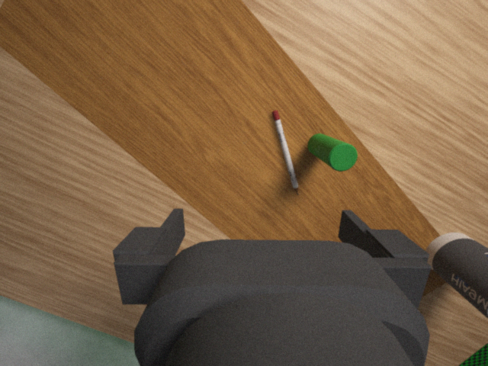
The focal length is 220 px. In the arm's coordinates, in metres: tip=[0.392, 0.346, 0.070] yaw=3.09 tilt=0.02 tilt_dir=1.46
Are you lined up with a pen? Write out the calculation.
Pen: pixel (285, 149)
Spot straight below the gripper: (254, 162)
Gap right in the image ~ 0.038 m
Gap up in the image ~ 0.019 m
Image right, in the arm's axes = (cos(yaw), sin(yaw)) = (cos(3.09), sin(3.09)) = (-0.999, 0.052)
Image up, in the arm's axes = (-sin(yaw), cos(yaw)) = (-0.052, -0.999)
Move = gap right * image right + gap up * image up = 0.038 * (-0.999, 0.052) + 0.019 * (-0.052, -0.999) = (-0.039, -0.017) m
New position = tip + move = (0.392, 0.346) + (-0.039, -0.017) = (0.353, 0.329) m
Distance to move = sqrt((-0.039)**2 + (-0.017)**2) = 0.043 m
Lined up (within 0.02 m)? 0.043 >= 0.02, so no
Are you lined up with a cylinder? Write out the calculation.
Cylinder: pixel (332, 152)
Spot straight below the gripper: (254, 162)
Gap right in the image ~ 0.070 m
Gap up in the image ~ 0.031 m
Image right, in the arm's axes = (cos(yaw), sin(yaw)) = (cos(3.09), sin(3.09)) = (-0.999, 0.052)
Image up, in the arm's axes = (-sin(yaw), cos(yaw)) = (-0.052, -0.999)
Move = gap right * image right + gap up * image up = 0.070 * (-0.999, 0.052) + 0.031 * (-0.052, -0.999) = (-0.072, -0.027) m
New position = tip + move = (0.392, 0.346) + (-0.072, -0.027) = (0.320, 0.319) m
Distance to move = sqrt((-0.072)**2 + (-0.027)**2) = 0.077 m
Lined up (within 0.02 m)? 0.077 >= 0.02, so no
